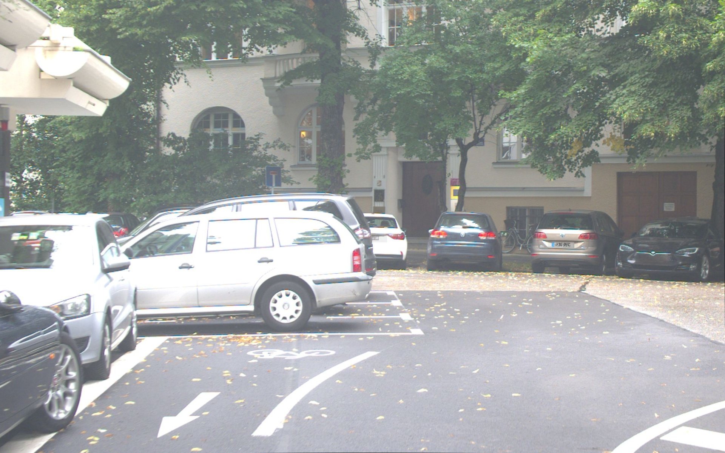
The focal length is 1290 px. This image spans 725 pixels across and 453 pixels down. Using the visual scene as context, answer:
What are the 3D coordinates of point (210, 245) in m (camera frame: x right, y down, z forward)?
(-1.80, 0.28, 15.56)

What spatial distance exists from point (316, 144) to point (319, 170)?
1.01 meters

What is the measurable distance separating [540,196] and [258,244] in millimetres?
26368

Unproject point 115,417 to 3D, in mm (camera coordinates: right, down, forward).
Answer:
(-1726, 1368, 9122)

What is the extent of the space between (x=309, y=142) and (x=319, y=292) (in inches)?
1179

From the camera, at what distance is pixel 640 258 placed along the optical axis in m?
28.2

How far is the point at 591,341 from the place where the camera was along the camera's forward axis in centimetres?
1451

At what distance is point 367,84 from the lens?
3555 centimetres

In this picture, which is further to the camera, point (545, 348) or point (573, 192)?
point (573, 192)

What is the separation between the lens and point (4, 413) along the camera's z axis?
6574 millimetres

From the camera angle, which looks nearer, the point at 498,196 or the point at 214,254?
the point at 214,254

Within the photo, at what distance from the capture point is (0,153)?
21.5 metres

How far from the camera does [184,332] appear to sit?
1578 cm

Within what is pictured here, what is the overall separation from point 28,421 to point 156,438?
112cm

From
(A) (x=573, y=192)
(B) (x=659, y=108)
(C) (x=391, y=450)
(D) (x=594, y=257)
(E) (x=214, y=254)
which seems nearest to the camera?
(C) (x=391, y=450)

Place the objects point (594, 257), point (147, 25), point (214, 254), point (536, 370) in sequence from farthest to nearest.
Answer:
point (147, 25)
point (594, 257)
point (214, 254)
point (536, 370)

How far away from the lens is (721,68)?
2615cm

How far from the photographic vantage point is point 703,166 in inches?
1514

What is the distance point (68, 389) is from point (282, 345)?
220 inches

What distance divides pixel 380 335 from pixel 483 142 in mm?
20296

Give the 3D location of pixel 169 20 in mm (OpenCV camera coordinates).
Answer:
(-4582, -4811, 31092)

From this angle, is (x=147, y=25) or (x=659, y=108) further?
(x=147, y=25)

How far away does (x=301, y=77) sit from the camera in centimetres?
3696
